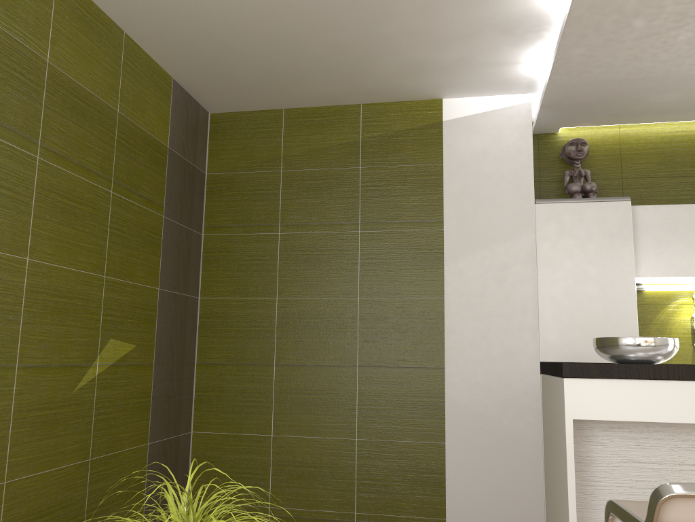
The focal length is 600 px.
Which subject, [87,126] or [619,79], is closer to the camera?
[87,126]

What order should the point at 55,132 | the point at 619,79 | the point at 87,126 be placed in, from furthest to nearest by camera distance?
the point at 619,79 > the point at 87,126 > the point at 55,132

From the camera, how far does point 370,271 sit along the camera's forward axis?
370 centimetres

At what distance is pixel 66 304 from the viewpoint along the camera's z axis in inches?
102

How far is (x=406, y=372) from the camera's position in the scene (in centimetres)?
357

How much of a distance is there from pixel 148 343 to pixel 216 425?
0.79m

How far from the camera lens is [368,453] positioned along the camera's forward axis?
3535mm

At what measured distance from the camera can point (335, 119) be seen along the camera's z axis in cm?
391

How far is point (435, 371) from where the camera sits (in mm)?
3535

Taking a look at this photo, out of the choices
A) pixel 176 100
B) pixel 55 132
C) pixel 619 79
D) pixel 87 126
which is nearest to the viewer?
pixel 55 132

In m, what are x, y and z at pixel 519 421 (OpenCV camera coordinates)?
(0.97, 0.90, 3.41)

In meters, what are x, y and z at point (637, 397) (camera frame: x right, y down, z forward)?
(1.00, 0.47, 2.08)

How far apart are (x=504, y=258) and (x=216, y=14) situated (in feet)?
6.77

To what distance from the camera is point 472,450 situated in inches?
135

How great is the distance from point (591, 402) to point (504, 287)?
1471mm

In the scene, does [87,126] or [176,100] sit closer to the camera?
[87,126]

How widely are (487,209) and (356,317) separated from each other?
3.37 ft

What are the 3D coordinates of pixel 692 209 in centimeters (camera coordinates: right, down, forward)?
(203, -31, 354)

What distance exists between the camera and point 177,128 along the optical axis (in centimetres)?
362

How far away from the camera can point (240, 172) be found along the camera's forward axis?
3.97 metres

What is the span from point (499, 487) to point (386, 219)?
168cm

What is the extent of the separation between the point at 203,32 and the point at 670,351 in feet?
8.49

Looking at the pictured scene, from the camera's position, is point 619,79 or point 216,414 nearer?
point 619,79
